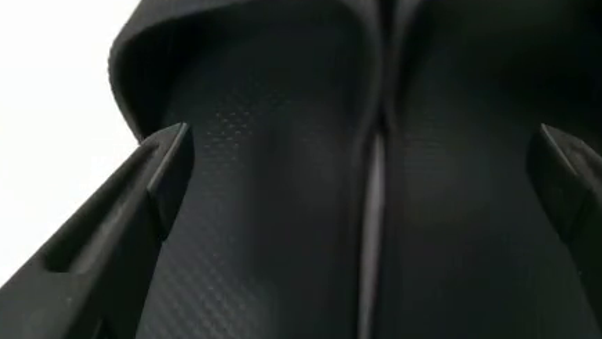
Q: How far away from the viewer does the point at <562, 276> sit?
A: The point at <562, 276> sits about 12.5 centimetres away.
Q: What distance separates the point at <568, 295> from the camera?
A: 12.3 centimetres from the camera.
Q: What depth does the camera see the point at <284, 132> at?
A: It's 15.0 centimetres away.
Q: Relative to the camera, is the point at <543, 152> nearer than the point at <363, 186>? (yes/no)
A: Yes.
